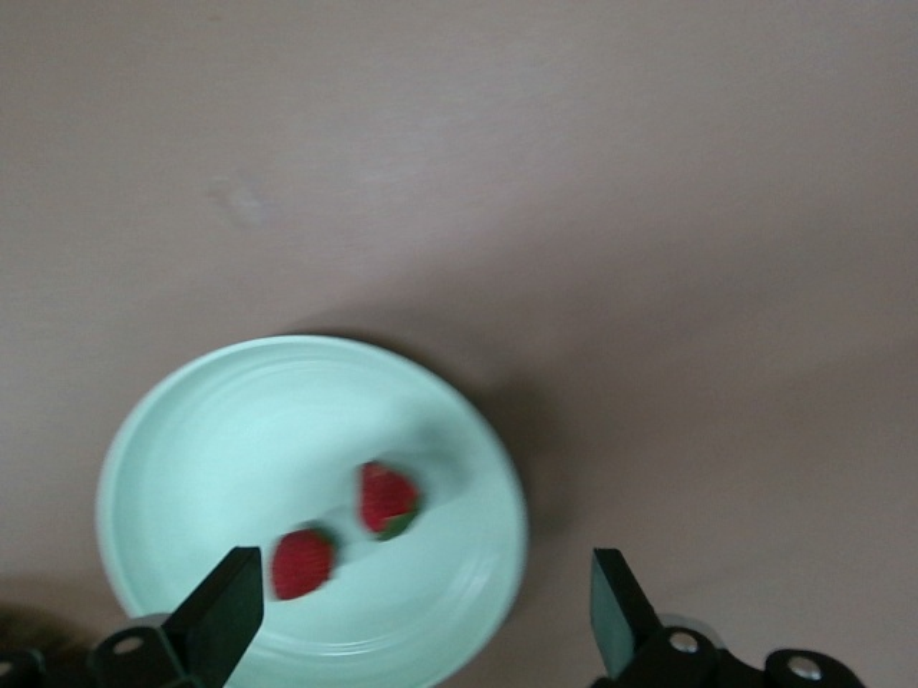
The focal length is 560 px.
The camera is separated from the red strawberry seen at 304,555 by 26.1 centimeters.
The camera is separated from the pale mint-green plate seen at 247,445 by 27.3 centimeters.
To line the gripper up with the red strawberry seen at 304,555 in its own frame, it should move 6.5 centimeters left and 4.3 centimeters down.
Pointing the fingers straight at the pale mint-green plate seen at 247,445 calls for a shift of 9.6 centimeters left and 0.6 centimeters up.
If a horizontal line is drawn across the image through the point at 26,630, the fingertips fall above it.
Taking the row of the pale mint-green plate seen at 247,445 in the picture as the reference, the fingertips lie below it.
